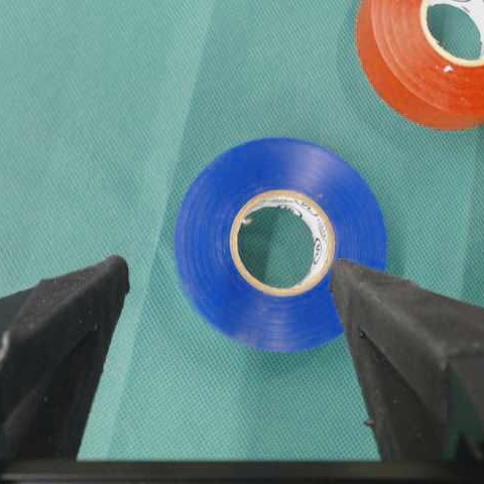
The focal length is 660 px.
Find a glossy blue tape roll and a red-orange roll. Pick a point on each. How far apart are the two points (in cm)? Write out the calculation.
Glossy blue tape roll: pixel (294, 175), depth: about 23.0 cm
Red-orange roll: pixel (445, 91), depth: about 24.2 cm
Offset across the image: about 6.5 cm
Depth offset = 24.2 - 23.0 = 1.2 cm
Total distance = sqrt(offset across the image^2 + depth offset^2) = sqrt(6.5^2 + 1.2^2) = 6.6 cm
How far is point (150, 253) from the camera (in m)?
0.238
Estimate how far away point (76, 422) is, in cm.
12.4
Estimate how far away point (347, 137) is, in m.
0.254
